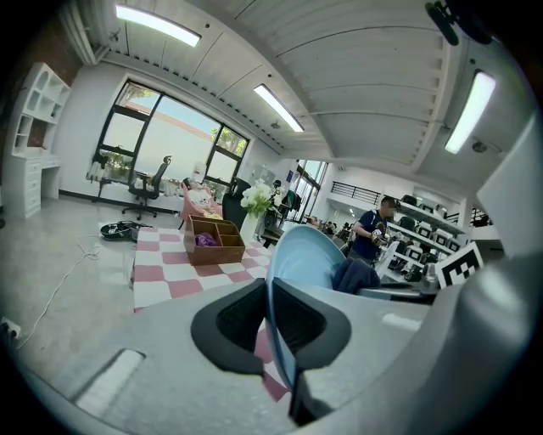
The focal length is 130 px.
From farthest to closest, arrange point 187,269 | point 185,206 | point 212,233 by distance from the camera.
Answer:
1. point 185,206
2. point 212,233
3. point 187,269

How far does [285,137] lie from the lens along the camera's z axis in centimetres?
337.3

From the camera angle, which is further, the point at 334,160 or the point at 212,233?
the point at 334,160

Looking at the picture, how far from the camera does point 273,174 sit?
383.5 cm

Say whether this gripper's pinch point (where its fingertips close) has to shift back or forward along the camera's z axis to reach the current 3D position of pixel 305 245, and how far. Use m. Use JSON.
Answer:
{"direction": "forward", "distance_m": 0.069}

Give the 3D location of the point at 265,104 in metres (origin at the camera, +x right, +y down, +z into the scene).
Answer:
(-0.044, -2.322, 2.196)

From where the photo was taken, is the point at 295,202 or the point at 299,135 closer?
the point at 299,135

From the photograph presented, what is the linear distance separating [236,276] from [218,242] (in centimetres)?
13.5

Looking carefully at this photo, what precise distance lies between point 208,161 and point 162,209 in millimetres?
1620

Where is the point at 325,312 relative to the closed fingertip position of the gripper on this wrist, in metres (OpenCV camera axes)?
(0.023, -0.001, -0.054)

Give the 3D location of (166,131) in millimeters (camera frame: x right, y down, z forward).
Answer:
(-2249, -1876, 2092)

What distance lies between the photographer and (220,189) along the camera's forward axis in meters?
3.562

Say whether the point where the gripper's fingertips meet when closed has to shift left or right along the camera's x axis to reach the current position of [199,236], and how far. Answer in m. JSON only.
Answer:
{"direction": "left", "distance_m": 0.232}

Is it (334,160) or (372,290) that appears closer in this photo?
(372,290)

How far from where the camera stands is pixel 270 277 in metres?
0.104

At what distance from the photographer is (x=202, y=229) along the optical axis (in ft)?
1.480

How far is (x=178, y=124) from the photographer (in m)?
2.204

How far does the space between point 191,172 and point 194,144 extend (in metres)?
0.696

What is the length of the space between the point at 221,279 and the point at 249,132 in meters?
3.882

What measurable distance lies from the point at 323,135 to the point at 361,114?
918 mm

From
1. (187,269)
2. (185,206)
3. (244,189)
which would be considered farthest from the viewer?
(185,206)

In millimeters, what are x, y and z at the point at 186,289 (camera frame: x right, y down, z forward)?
(-205, 185, 263)

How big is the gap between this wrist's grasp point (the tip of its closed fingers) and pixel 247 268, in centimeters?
40.0

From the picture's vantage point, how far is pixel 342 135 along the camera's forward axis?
224.0cm

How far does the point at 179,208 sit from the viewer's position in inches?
105.27

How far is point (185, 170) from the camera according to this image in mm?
2699

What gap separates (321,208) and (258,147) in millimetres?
3618
